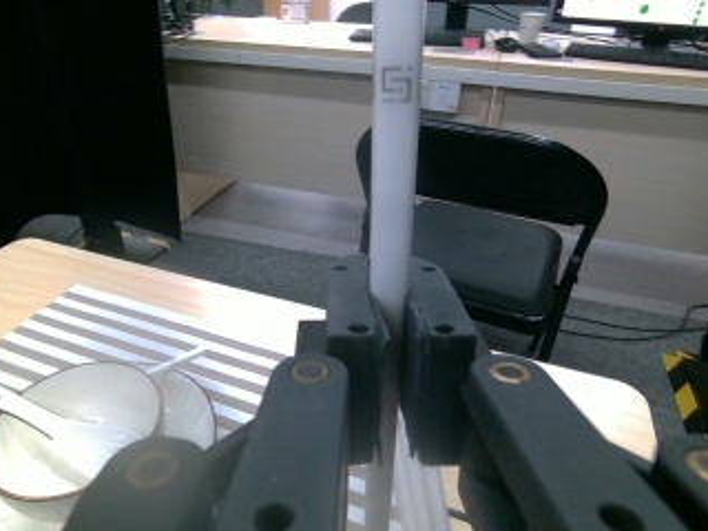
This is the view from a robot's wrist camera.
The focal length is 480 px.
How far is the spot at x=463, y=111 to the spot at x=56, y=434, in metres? approx. 1.324 metres
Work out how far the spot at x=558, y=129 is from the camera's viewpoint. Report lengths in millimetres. approx. 1375 millimetres
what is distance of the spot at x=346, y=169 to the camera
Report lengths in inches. approx. 65.1 inches
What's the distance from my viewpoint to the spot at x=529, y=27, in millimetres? approx. 1435 millimetres
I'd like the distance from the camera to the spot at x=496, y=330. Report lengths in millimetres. approx. 1509 millimetres
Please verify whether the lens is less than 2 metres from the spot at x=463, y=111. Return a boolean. true
